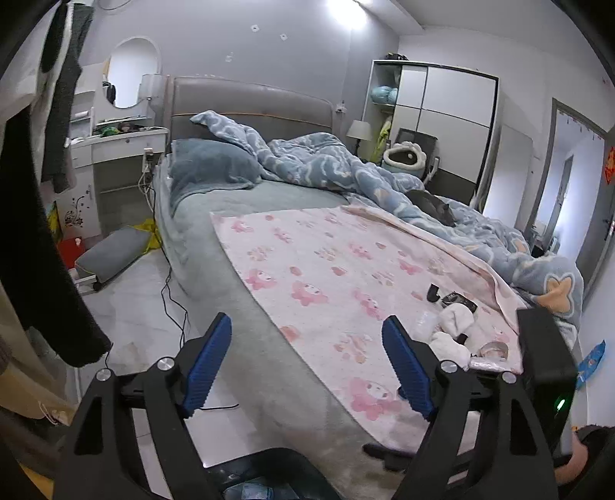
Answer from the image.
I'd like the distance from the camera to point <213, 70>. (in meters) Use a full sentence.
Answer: In this image, the depth of point <213, 70> is roughly 1.243 m.
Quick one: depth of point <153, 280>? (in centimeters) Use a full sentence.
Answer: Point <153, 280> has a depth from the camera of 95.5 cm.
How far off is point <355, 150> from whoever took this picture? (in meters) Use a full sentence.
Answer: From the lens, point <355, 150> is about 2.465 m away.
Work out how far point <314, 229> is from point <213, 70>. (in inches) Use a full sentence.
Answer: In the real scene, point <314, 229> and point <213, 70> are separated by 62.9 in, point to point.
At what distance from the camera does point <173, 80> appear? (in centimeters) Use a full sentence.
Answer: Relative to the camera, point <173, 80> sits at a depth of 105.9 cm.
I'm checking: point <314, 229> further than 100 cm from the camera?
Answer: Nope.
